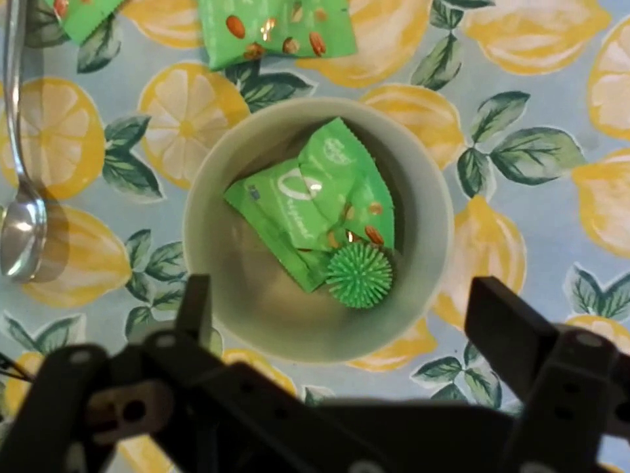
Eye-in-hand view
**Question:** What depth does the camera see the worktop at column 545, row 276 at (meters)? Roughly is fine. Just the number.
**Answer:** 0.32

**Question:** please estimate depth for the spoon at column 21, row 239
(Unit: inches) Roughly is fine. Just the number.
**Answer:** 12

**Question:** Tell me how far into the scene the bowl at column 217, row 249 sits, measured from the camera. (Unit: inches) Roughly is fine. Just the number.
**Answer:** 12

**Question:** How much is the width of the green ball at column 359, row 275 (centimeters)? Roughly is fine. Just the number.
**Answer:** 4

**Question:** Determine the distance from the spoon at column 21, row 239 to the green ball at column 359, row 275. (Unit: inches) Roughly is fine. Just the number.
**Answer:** 8

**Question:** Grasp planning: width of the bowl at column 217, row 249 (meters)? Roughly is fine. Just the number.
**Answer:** 0.14

